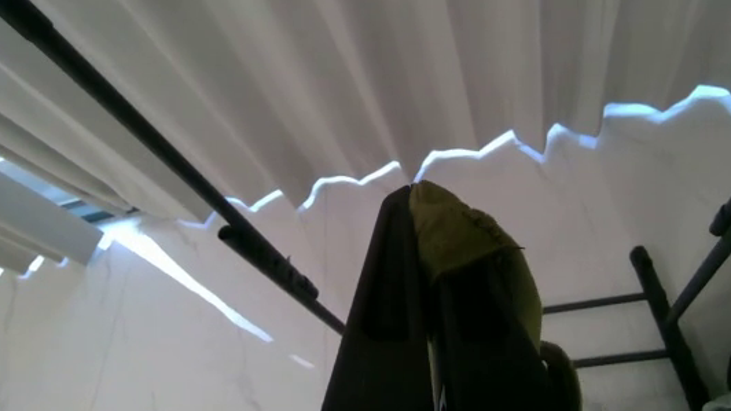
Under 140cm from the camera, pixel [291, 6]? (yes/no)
yes
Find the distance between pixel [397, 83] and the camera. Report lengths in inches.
49.0in
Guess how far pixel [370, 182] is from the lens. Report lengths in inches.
61.6in
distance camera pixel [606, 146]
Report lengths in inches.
53.2in
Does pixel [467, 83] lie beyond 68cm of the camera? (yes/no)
yes
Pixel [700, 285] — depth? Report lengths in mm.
807mm
